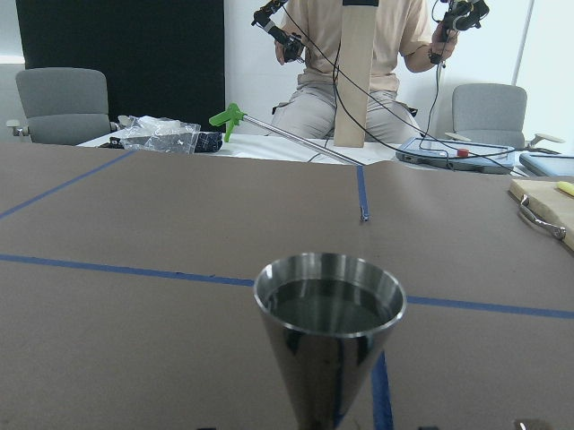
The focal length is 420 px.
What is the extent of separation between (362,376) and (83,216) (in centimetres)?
42.8

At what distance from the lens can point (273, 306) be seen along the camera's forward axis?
0.140m

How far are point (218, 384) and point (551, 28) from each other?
2.772m

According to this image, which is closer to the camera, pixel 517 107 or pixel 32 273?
pixel 32 273

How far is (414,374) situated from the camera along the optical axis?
0.261 metres

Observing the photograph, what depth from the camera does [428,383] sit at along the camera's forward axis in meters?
0.253

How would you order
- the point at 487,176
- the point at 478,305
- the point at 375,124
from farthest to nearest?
1. the point at 375,124
2. the point at 487,176
3. the point at 478,305

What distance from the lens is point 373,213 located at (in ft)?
1.666

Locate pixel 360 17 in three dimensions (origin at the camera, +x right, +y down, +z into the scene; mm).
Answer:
(206, -560, 1167)

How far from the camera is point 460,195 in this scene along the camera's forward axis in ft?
1.909

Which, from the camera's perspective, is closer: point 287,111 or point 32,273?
point 32,273

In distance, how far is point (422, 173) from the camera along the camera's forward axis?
67.4cm

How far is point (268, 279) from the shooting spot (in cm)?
14.1

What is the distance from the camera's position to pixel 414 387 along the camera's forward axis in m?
0.250

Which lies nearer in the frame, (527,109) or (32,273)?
(32,273)

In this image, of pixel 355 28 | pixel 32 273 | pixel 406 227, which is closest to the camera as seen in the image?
pixel 32 273

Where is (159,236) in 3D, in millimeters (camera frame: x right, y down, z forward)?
(-132, 20, 429)

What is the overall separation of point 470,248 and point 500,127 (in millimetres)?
2256

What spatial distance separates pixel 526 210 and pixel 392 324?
0.470m

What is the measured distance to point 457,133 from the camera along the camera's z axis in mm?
2328

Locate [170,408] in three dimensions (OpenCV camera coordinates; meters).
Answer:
(-0.064, 0.106, 0.230)

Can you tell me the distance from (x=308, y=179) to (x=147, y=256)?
0.300 metres

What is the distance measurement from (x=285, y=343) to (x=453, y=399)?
6.67 inches
